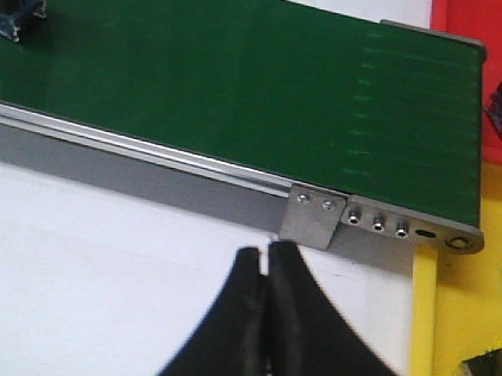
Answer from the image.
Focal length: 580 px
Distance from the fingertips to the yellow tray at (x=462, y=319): 30 cm.
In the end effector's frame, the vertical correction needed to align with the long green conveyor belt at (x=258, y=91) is 4 cm down.
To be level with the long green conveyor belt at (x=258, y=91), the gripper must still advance 27 cm.
